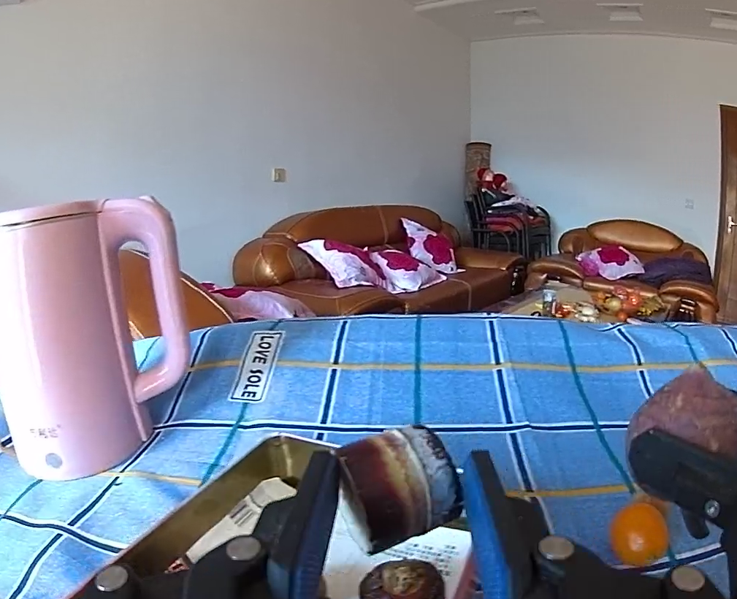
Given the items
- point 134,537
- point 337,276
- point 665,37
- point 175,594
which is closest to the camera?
point 175,594

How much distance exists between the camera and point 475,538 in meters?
0.088

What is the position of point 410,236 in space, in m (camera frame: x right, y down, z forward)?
(0.297, -0.453, 3.167)

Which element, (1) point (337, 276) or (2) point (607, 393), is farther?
(1) point (337, 276)

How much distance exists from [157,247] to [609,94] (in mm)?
4483

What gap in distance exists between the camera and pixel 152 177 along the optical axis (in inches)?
83.85

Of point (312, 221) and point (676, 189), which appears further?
point (676, 189)

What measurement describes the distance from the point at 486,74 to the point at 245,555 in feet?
16.521

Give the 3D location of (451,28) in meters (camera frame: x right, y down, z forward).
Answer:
(0.796, -2.839, 3.977)

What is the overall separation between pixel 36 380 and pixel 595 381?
1.611ft

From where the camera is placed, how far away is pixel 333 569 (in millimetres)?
213

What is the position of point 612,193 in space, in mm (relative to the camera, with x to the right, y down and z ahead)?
(2261, -1062, 3686)

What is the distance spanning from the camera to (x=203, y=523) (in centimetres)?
22.0

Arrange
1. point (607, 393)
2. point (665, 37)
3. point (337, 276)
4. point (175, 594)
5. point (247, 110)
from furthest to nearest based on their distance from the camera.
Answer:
point (665, 37) → point (247, 110) → point (337, 276) → point (607, 393) → point (175, 594)

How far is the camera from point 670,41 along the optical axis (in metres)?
3.012

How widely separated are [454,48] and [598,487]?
4.793 metres

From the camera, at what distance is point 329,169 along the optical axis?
3.090m

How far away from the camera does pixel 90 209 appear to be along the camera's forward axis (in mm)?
292

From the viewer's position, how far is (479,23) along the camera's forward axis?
147.78 inches

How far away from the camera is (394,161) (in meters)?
3.609

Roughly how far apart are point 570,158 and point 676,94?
4.246 feet

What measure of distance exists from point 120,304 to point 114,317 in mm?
13
